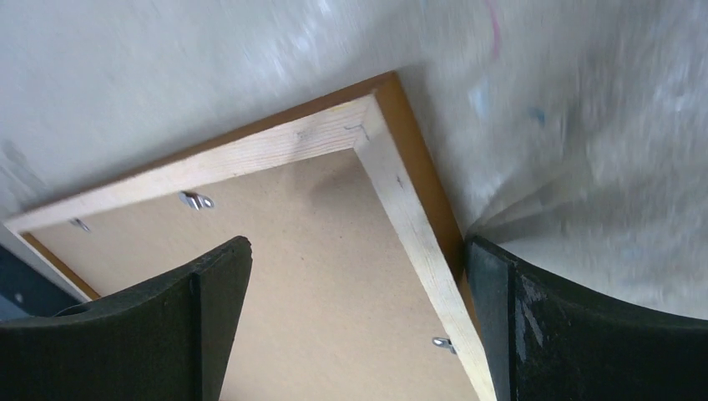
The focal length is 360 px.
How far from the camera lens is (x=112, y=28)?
0.519 feet

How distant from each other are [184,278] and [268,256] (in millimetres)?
108

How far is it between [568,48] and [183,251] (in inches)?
9.64

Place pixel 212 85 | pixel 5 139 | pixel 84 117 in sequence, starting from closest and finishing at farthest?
pixel 212 85
pixel 84 117
pixel 5 139

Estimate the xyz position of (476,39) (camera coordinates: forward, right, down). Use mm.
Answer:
(103, 33, -48)

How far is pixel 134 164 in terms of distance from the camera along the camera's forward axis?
22.0 cm

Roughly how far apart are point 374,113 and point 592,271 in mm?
101

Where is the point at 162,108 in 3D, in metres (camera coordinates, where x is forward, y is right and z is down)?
(0.177, -0.098, -0.048)

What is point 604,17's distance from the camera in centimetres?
8.8

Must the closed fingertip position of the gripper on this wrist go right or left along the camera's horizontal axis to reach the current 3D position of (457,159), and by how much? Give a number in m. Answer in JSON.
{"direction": "right", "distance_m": 0.036}

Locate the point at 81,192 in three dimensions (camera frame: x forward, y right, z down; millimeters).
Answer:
(252, -197, -10)

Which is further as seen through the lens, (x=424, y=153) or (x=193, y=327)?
(x=424, y=153)

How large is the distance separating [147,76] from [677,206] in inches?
8.38

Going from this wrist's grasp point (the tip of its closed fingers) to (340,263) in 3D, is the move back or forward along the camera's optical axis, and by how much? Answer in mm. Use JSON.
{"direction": "forward", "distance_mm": 29}

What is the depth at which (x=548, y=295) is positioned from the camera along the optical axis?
85 millimetres

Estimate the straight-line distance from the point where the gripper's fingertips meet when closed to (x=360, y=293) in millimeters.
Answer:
49

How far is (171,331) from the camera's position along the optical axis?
87 mm

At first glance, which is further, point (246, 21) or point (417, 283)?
point (417, 283)

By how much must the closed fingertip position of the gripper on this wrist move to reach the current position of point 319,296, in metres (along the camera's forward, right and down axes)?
(0.058, -0.022, 0.037)

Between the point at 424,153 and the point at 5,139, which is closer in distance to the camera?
the point at 424,153

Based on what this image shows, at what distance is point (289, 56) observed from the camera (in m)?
0.131

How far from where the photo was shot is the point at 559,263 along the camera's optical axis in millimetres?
138

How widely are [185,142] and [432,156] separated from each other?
130 millimetres

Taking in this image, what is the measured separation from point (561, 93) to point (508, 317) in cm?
6.6

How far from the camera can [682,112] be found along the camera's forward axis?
0.093 metres

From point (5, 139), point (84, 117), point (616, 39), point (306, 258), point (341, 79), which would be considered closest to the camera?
point (616, 39)

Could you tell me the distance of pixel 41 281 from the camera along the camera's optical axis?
497mm
